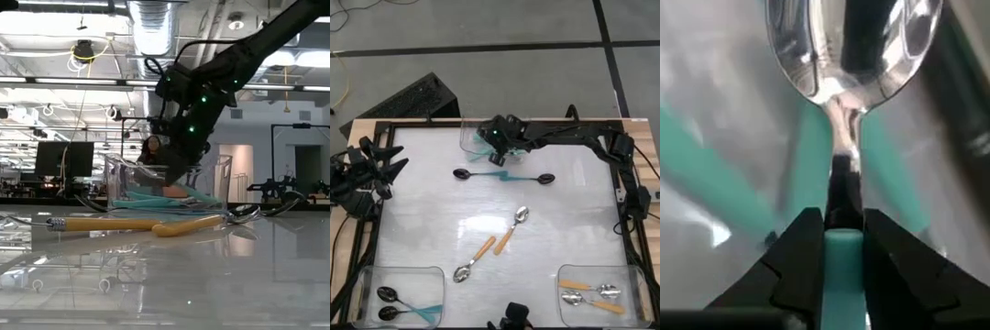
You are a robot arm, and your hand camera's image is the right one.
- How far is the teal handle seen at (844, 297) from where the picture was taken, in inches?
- roughly 3.6 inches
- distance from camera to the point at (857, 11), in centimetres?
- roughly 10.1 centimetres
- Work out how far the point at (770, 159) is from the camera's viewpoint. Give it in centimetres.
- roughly 16.7 centimetres
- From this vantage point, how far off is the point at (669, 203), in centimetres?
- roughly 15.2 centimetres
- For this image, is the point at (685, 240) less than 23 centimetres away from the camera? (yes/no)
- yes
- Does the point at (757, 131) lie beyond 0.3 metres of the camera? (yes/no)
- no
